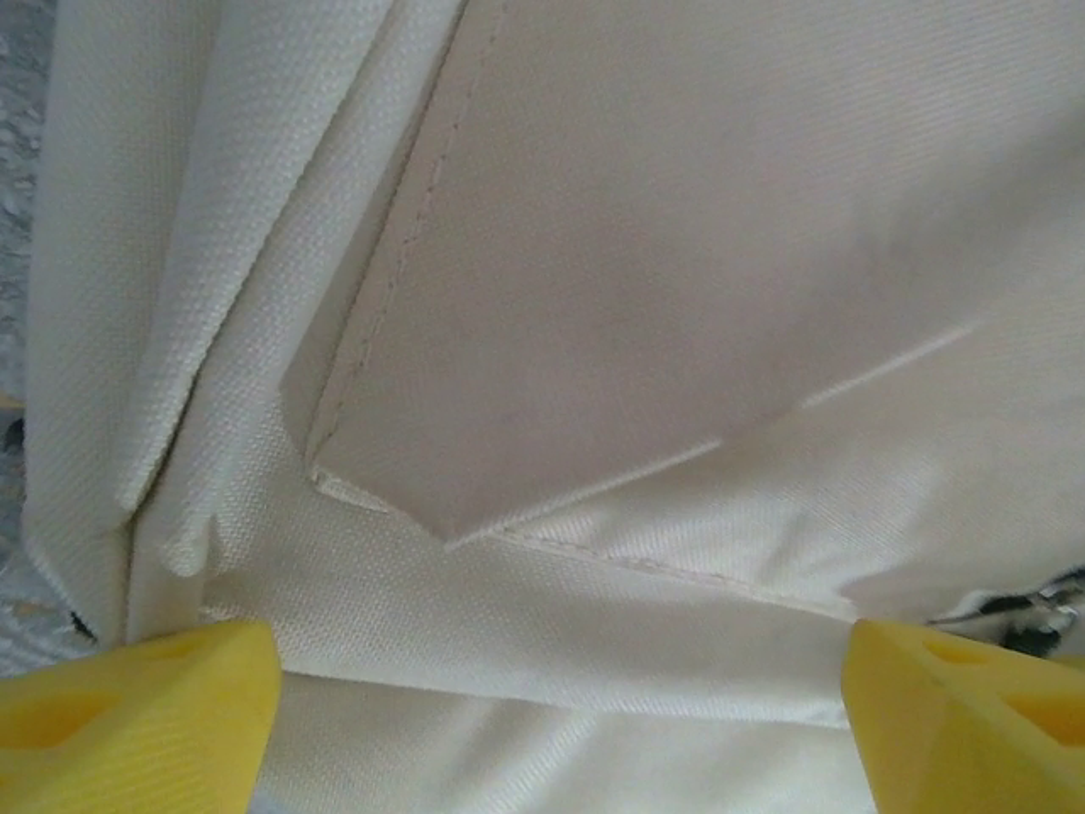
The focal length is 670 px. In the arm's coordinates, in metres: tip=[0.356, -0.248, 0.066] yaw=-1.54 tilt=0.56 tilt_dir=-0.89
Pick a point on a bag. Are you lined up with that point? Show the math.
Bag: pixel (678, 255)
Spot straight below the gripper: (517, 616)
Error right in the picture ≈ 0.025 m
Error up in the picture ≈ 0.057 m
Picture right, in the arm's axes = (cos(yaw), sin(yaw)) = (cos(-1.54), sin(-1.54)) = (0.031, -1.000)
Picture up, in the arm's axes = (-sin(yaw), cos(yaw)) = (1.000, 0.031)
Move = error right × picture right + error up × picture up = 0.025 × (0.031, -1.000) + 0.057 × (1.000, 0.031) = (0.058, -0.023) m
Target = tip + move = (0.356, -0.248) + (0.058, -0.023) = (0.414, -0.271) m
Length of the move = √(0.058² + (-0.023)²) = 0.062 m
Lined up (within 0.02 m)? 0.062 ≥ 0.02, so no
